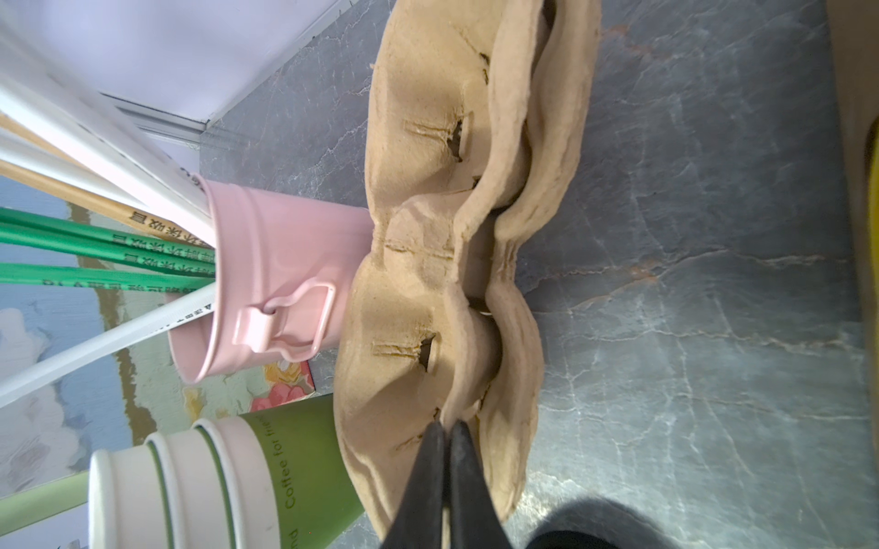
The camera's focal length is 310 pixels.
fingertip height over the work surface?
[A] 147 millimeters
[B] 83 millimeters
[B]
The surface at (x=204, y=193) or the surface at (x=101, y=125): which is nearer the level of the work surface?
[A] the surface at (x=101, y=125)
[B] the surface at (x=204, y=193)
[B]
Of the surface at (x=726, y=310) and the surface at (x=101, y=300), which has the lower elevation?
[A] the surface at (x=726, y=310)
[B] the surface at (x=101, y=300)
[A]
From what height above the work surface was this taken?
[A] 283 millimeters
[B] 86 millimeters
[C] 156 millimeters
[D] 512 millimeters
[C]
